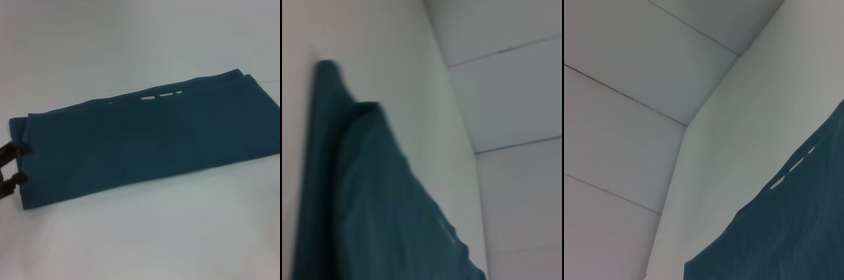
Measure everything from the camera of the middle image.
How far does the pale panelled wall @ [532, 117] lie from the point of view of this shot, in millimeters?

1134 mm

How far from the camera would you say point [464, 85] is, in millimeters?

1057 mm

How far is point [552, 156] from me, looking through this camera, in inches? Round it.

45 in

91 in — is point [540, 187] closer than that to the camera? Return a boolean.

True

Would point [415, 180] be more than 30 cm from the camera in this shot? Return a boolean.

True

